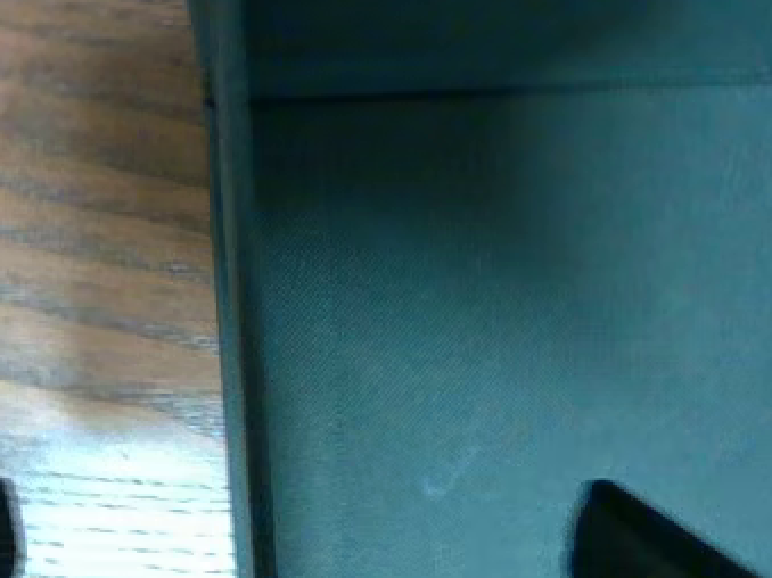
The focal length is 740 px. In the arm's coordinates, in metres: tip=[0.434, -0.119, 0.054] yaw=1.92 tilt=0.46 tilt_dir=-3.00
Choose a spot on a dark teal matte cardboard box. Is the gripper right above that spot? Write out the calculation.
Dark teal matte cardboard box: pixel (609, 73)
Spot straight below the gripper: (252, 417)
Gap right in the image: about 0.067 m
Gap up in the image: about 0.070 m
Image right, in the arm's axes = (cos(yaw), sin(yaw)) = (cos(1.92), sin(1.92)) = (-0.342, 0.940)
Image up, in the arm's axes = (-sin(yaw), cos(yaw)) = (-0.940, -0.342)
Move = gap right * image right + gap up * image up = 0.067 * (-0.342, 0.940) + 0.070 * (-0.940, -0.342) = (-0.089, 0.039) m
Goal = tip + move = (0.434, -0.119) + (-0.089, 0.039) = (0.345, -0.080) m
Distance to move = sqrt((-0.089)^2 + 0.039^2) = 0.097 m
Lined up (within 0.02 m)? 0.097 >= 0.02, so no
